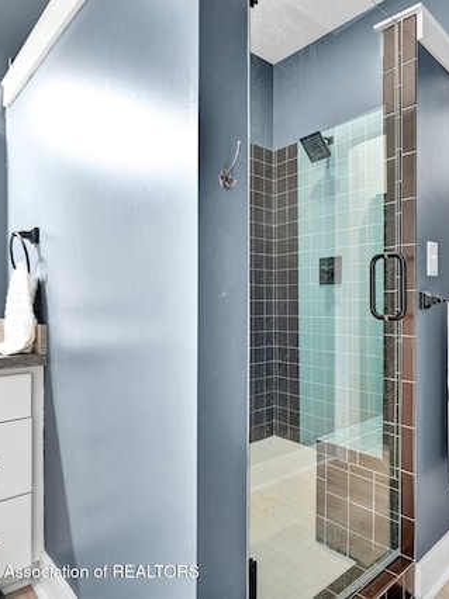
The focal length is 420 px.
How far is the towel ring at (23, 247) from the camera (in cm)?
182.0
